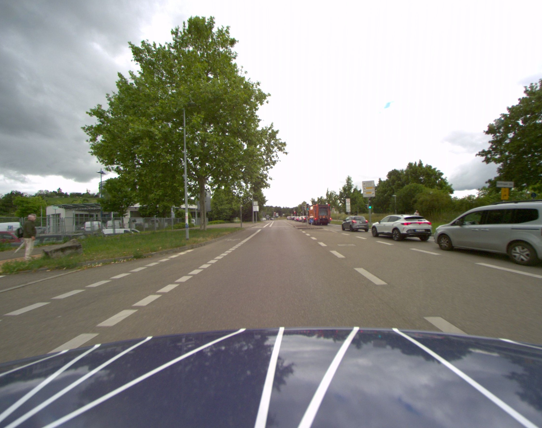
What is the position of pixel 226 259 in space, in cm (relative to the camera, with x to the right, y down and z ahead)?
(-169, 179, 863)

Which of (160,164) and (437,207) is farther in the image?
(437,207)

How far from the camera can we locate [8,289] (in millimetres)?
5863

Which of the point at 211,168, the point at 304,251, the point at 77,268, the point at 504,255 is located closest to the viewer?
the point at 504,255

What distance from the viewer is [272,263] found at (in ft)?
25.3

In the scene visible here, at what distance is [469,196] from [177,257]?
2996 centimetres

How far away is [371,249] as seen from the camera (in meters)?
10.2

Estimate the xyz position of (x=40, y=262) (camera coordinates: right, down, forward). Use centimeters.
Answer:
(-777, 166, 786)

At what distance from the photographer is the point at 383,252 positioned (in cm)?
930

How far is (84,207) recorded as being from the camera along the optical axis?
50001 mm

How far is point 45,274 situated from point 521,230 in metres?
14.1

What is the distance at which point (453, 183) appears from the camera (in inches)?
1298

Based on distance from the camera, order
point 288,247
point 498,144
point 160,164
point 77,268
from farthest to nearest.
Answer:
point 498,144 > point 160,164 > point 288,247 > point 77,268

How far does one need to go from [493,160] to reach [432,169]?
17.5 m

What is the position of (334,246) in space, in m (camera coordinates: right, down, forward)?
(3.39, 1.75, 11.56)

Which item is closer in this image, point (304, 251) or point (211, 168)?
point (304, 251)

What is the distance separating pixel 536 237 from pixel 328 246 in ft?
24.0

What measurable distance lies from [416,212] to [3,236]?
34.5 metres

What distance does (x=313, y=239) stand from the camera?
1499 centimetres

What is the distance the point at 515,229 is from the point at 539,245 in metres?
0.71

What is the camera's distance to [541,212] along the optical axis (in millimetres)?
5473

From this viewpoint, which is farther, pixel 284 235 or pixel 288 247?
pixel 284 235

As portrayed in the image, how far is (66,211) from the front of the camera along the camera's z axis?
165ft
